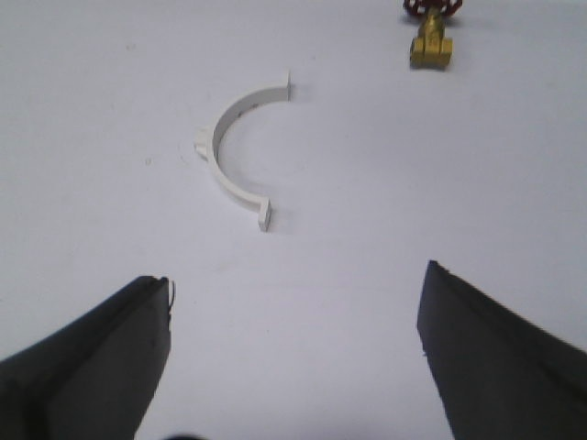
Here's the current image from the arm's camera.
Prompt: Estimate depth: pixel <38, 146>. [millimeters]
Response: approx. 399mm

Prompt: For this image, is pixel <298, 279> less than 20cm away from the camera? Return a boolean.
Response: false

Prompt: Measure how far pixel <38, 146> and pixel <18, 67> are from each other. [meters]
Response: approx. 0.103m

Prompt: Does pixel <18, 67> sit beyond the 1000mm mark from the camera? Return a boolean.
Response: false

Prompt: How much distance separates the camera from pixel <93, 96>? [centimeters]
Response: approx. 42.1cm

